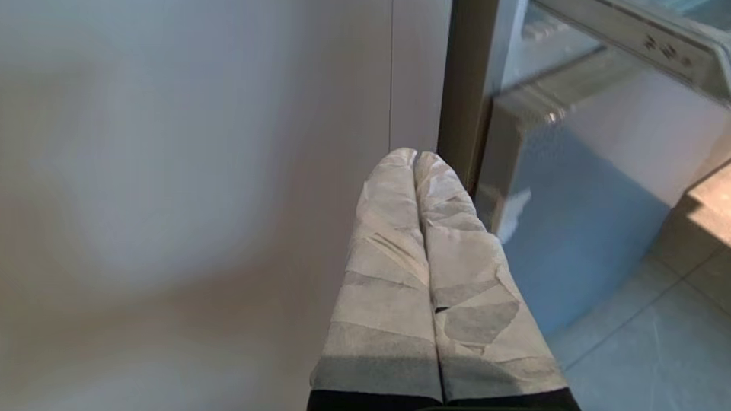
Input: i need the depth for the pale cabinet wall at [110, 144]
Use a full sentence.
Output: The pale cabinet wall at [110, 144] has a depth from the camera of 35.0 centimetres.
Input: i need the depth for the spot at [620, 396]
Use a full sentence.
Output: The spot at [620, 396] has a depth from the camera of 111.1 centimetres.
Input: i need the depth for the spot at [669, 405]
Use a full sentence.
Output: The spot at [669, 405] has a depth from the camera of 110.0 centimetres.
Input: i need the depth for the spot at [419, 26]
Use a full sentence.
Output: The spot at [419, 26] has a depth from the camera of 44.3 centimetres.
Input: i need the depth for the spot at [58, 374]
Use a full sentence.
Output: The spot at [58, 374] has a depth from the camera of 47.5 centimetres.
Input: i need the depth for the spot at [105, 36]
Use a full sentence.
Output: The spot at [105, 36] has a depth from the camera of 30.0 centimetres.
